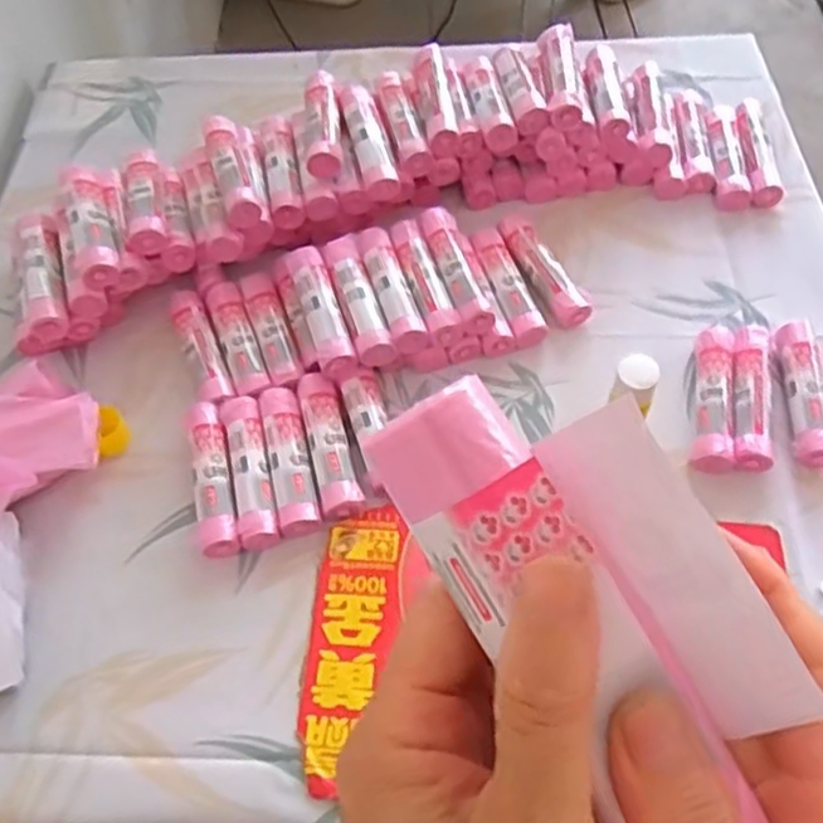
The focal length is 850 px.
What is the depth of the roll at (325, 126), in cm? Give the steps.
Edges: (322, 70), (325, 181)
Real span ≈ 9.4 cm
Span in the image = √((325 − 322)² + (181 − 70)²) = 111 px
Distance from the camera = focal length × real span / span in the image = 850 × 9.4 / 111 = 72.0 cm
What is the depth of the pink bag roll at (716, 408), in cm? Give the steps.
Edges: (714, 325), (714, 473)
Real span ≈ 11.3 cm
Span in the image = 473 − 325 = 148 px
Distance from the camera = focal length × real span / span in the image = 850 × 11.3 / 148 = 64.9 cm
